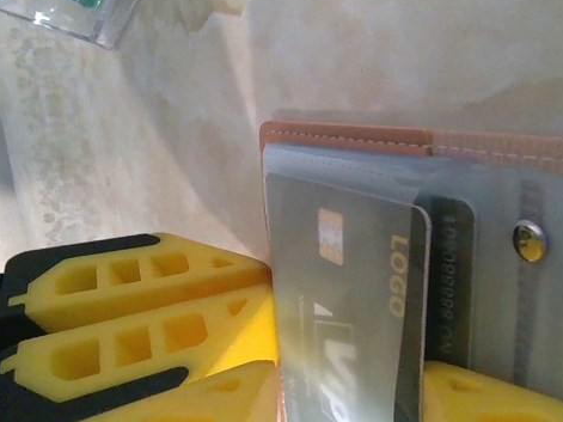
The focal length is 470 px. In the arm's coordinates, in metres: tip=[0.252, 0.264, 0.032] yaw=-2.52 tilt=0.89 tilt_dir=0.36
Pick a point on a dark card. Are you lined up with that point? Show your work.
Dark card: pixel (342, 311)
Where the gripper would land if it went straight down: (366, 373)
Error right in the picture ≈ -0.008 m
Error up in the picture ≈ 0.011 m
Picture right, in the arm's axes = (cos(yaw), sin(yaw)) = (cos(-2.52), sin(-2.52)) = (-0.813, -0.582)
Picture up, in the arm's axes = (-sin(yaw), cos(yaw)) = (0.582, -0.813)
Move = error right × picture right + error up × picture up = -0.008 × (-0.813, -0.582) + 0.011 × (0.582, -0.813) = (0.013, -0.004) m
New position = tip + move = (0.252, 0.264) + (0.013, -0.004) = (0.265, 0.260) m
Distance to move = √(0.013² + (-0.004)²) = 0.014 m
Lined up (within 0.02 m)? 0.014 < 0.02, so yes
